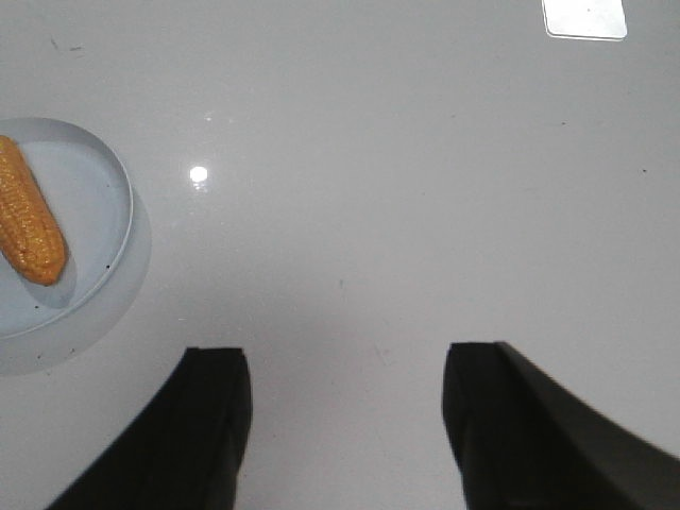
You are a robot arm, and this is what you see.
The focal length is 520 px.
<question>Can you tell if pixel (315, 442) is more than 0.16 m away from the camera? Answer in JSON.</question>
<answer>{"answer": true}</answer>
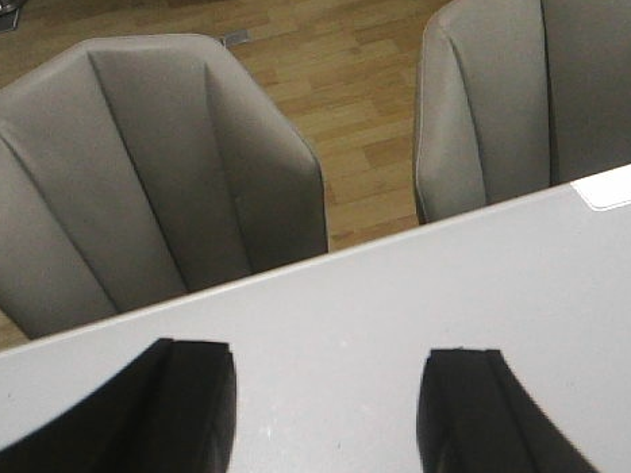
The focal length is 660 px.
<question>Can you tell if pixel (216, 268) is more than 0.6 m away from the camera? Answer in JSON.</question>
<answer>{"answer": true}</answer>
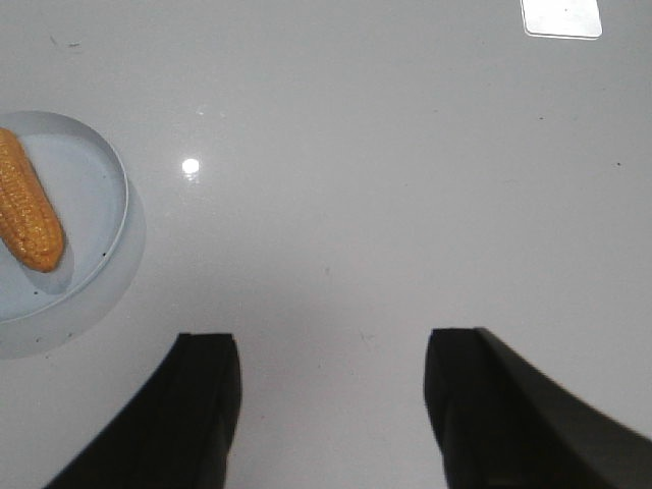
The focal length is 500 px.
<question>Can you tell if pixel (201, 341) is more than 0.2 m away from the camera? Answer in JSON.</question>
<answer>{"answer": false}</answer>
